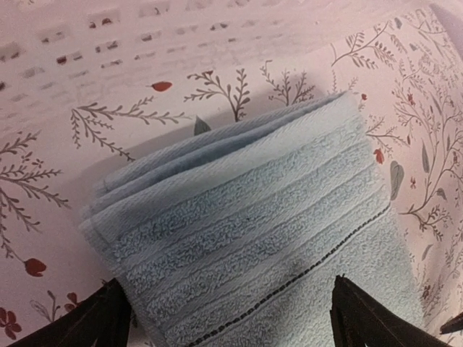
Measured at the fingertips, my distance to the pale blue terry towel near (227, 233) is 1.0 inches.
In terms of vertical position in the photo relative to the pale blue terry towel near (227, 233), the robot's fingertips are further down.
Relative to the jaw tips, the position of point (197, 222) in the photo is higher.
